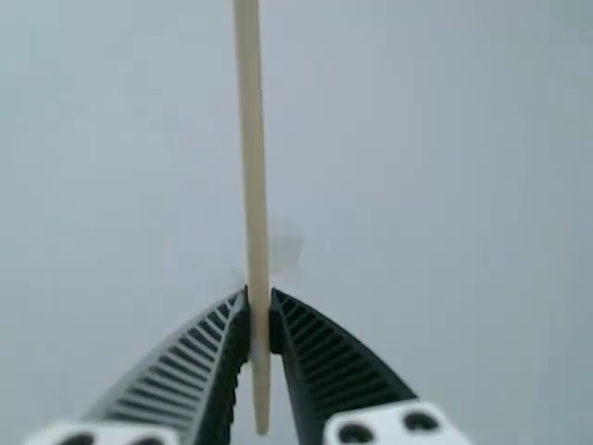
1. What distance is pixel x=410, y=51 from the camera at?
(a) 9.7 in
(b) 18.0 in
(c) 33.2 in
(b) 18.0 in
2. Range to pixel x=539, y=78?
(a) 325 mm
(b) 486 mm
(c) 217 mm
(b) 486 mm
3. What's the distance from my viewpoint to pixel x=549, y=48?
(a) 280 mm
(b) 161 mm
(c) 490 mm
(c) 490 mm
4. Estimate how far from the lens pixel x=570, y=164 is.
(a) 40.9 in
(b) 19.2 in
(b) 19.2 in
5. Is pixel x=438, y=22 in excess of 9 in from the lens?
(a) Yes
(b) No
(a) Yes
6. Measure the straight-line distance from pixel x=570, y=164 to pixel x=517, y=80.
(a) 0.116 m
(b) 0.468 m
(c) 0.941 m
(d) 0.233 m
(a) 0.116 m
